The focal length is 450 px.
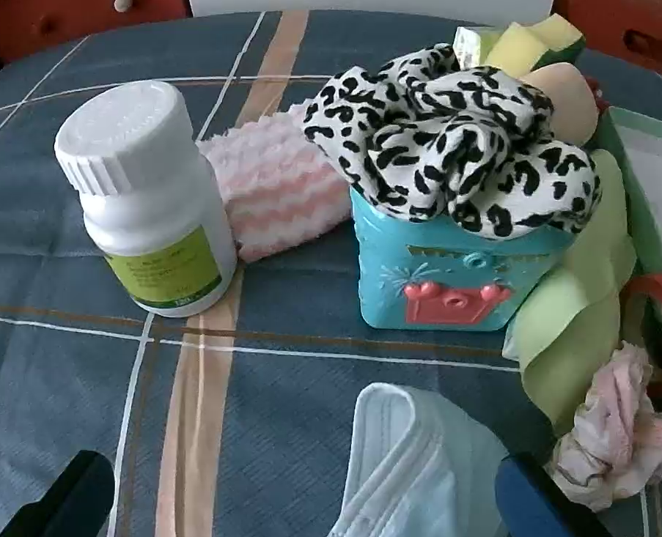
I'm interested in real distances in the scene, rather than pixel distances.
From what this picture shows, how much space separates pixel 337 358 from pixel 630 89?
0.393 metres

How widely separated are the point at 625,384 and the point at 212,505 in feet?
0.533

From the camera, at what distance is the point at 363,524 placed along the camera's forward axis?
0.365 feet

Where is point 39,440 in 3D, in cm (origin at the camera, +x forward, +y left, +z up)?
(16.7, 13.6, -7.7)

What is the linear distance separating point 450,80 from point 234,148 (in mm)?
175

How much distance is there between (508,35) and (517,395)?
18.7cm

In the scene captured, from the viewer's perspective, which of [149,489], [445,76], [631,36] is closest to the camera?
[445,76]

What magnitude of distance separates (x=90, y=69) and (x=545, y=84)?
1.212ft

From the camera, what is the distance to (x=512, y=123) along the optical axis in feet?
0.333

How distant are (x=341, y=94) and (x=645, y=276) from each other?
0.159 m

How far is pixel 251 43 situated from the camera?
1.158 ft

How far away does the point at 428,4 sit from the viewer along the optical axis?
42.0 centimetres

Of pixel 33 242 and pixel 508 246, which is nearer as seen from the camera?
pixel 508 246

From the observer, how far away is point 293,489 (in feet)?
0.524

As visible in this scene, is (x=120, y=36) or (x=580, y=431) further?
(x=120, y=36)

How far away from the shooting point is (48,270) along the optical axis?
0.222m

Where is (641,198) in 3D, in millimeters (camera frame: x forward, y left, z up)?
(212, -178, 46)

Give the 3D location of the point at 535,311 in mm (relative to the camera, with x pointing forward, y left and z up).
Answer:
(162, -80, -15)

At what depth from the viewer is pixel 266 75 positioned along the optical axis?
318mm

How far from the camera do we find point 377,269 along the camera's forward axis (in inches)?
6.29

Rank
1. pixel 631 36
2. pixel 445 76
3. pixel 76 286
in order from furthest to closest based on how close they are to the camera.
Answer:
pixel 631 36
pixel 76 286
pixel 445 76

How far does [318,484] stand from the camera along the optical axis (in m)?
0.161

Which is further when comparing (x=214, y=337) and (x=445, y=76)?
(x=214, y=337)
